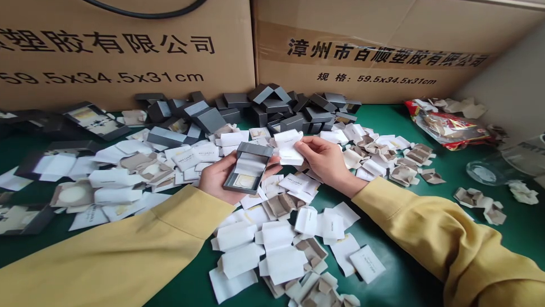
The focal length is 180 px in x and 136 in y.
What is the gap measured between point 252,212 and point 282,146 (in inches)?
5.69

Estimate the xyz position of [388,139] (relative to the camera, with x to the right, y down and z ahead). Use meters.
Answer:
(0.279, -0.043, 0.397)

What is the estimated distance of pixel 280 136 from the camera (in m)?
0.287

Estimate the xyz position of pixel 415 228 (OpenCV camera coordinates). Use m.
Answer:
(0.196, 0.136, 0.239)

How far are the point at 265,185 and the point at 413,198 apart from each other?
0.749 ft

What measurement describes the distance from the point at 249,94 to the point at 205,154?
7.70 inches

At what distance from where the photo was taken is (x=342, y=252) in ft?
0.874

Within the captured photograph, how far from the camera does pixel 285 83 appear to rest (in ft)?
1.304

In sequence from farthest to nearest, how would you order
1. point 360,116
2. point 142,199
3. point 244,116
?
point 360,116, point 244,116, point 142,199

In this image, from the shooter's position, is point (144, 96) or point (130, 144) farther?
point (144, 96)

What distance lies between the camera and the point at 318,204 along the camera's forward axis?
1.013 ft

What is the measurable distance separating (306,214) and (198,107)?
29.9 centimetres

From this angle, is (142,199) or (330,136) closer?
(142,199)

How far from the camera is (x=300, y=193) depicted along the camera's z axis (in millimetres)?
300

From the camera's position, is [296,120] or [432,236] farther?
[296,120]

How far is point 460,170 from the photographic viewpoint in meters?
0.356

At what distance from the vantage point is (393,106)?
1.592 ft

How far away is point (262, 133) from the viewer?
40.1cm

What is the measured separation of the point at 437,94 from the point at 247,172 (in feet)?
2.012

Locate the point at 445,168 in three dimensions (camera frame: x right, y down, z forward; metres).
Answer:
(0.377, 0.046, 0.352)

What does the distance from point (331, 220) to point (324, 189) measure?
0.064 metres

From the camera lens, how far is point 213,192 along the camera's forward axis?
0.843 ft

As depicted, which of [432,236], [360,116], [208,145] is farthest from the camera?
[360,116]
